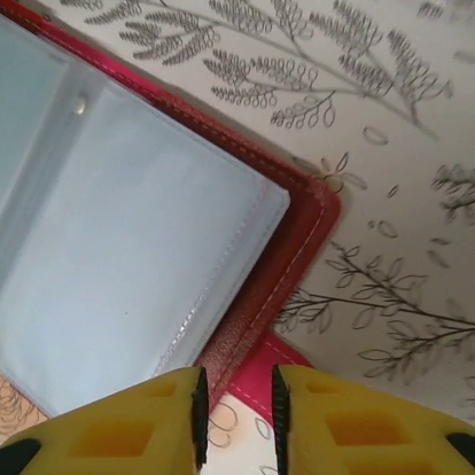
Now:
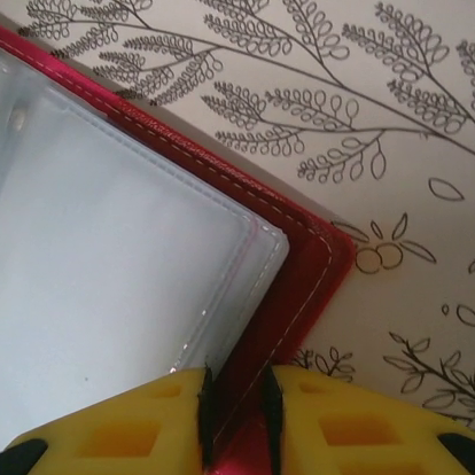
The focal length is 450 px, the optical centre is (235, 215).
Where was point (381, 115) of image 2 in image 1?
[333, 80]
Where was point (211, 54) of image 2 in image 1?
[212, 29]
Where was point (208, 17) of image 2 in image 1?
[211, 1]
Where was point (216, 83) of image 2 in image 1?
[214, 50]
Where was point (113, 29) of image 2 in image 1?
[137, 5]
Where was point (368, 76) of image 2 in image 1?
[325, 52]
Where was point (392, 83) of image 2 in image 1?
[342, 58]
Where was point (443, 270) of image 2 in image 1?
[371, 195]
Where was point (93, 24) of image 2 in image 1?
[122, 0]
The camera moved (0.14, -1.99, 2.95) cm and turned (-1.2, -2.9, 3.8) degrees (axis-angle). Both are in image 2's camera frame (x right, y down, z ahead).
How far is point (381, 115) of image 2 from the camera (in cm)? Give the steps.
Match in image 1: (333, 80)
Lens distortion: small
With the camera's turn undone = (333, 80) rotated by (1.2, 2.9, -3.8) degrees = (348, 61)
Shift in y = 61 - 115 = -54 px
Pixels from centre = 61 - 215 = -154 px
Depth = (focal length * move down - pixels from centre * move ahead) / shift = (450 * (-1.99) - (-154) * 2.95) / (-54) = (-895.5 - (-454.3)) / (-54) = -441.2 / (-54) = 8.2 cm
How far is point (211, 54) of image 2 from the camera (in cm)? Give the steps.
Match in image 1: (212, 29)
Lens distortion: small
With the camera's turn undone = (212, 29) rotated by (1.2, 2.9, -3.8) degrees = (222, 19)
Shift in y = 19 - 54 = -35 px
Pixels from centre = 19 - 215 = -196 px
Depth = (focal length * move down - pixels from centre * move ahead) / shift = (450 * (-1.99) - (-196) * 2.95) / (-35) = (-895.5 - (-578.2)) / (-35) = -317.3 / (-35) = 9.1 cm
